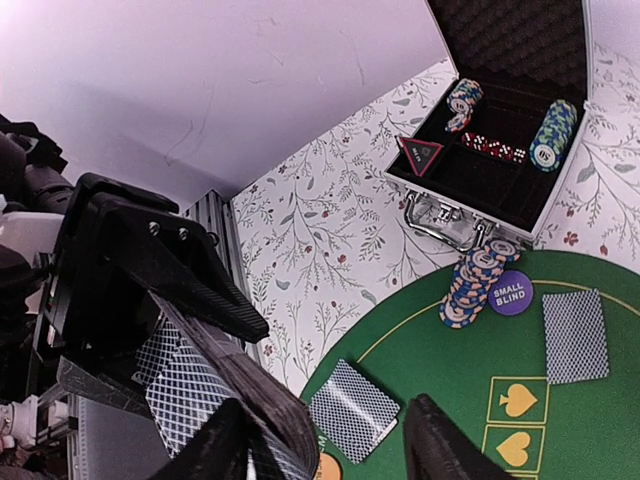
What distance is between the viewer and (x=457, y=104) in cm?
41.9

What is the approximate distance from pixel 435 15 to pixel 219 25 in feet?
1.071

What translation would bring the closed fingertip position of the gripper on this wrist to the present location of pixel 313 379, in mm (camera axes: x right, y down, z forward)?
(-11, 106, 267)

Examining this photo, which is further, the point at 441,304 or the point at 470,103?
the point at 470,103

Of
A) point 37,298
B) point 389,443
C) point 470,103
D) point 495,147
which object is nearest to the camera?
point 37,298

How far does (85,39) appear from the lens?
0.385 metres

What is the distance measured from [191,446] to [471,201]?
0.340m

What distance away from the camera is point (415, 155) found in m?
0.412

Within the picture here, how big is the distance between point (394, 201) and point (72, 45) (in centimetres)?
55.9

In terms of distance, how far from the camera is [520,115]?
1.249 ft

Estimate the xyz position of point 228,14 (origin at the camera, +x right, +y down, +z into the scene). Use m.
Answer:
(-0.147, -0.352, 0.443)

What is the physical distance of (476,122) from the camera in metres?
0.413

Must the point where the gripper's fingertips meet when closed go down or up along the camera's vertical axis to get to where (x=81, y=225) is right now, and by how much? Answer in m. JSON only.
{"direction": "up", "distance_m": 0.058}

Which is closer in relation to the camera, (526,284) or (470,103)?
(526,284)

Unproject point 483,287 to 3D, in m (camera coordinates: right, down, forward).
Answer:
(0.158, 0.048, 0.305)

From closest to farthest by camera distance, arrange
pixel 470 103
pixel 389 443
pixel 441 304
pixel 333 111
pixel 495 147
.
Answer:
pixel 389 443, pixel 441 304, pixel 495 147, pixel 470 103, pixel 333 111

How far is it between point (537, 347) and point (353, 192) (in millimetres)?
311

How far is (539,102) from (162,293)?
455 mm

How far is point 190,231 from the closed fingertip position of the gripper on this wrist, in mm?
104

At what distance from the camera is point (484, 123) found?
40.6 centimetres

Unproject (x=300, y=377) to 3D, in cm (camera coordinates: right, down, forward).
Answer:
(-2.5, 16.1, 37.2)

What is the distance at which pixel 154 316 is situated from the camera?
165 mm

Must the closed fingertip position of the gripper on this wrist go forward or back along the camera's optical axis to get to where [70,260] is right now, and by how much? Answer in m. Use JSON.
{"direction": "forward", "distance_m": 0.026}

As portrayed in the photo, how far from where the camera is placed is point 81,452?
1.633 ft

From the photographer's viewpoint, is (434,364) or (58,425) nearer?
(434,364)

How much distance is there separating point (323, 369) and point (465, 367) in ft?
0.507

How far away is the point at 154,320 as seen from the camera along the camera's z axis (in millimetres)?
165
